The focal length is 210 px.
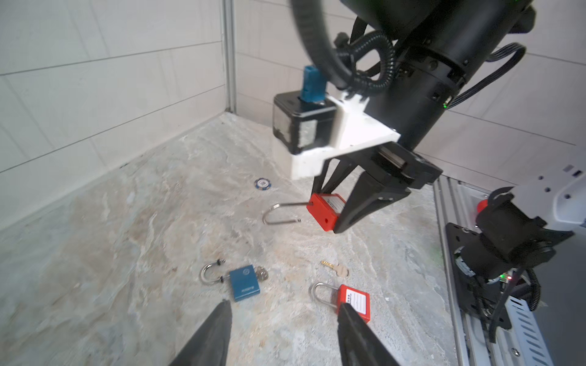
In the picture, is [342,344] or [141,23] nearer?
[342,344]

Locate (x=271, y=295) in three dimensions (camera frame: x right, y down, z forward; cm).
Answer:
(-1.8, 14.9, 32.4)

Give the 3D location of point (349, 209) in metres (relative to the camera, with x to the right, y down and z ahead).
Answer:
(0.062, 0.013, 0.190)

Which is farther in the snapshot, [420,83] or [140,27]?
[140,27]

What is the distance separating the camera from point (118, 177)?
1.513ft

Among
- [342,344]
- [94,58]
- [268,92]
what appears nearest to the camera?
[342,344]

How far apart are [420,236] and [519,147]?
36.5cm

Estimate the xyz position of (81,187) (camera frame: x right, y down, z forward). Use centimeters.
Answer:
(-42.3, -1.5, 42.9)

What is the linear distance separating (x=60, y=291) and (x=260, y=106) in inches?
27.12

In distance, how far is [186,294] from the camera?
311 millimetres

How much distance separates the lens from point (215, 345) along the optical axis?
69mm

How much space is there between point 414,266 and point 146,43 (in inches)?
28.68

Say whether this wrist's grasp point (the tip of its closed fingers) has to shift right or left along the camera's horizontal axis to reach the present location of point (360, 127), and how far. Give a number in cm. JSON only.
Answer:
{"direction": "right", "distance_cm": 5.5}

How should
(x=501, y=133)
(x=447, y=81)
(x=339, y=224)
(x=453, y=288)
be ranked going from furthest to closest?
(x=501, y=133), (x=453, y=288), (x=339, y=224), (x=447, y=81)

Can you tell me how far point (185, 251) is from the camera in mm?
357

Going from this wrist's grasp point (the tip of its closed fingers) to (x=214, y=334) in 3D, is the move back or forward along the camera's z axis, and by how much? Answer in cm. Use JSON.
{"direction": "back", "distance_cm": 2.4}

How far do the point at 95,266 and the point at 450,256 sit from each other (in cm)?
64.1

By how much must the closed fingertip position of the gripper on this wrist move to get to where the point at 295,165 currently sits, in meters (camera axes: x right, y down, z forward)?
(0.009, -0.068, 0.032)

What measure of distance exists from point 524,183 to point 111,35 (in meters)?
1.043

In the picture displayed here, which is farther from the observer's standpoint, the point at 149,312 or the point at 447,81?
the point at 149,312

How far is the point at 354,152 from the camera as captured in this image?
0.574ft

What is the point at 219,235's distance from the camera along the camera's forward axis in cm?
38.9

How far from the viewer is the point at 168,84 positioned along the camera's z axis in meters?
0.552

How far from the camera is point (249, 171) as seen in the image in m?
0.532

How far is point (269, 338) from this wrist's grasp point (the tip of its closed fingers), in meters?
0.234

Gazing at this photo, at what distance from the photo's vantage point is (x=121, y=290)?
304mm

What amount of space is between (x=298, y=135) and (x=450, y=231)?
50.2cm
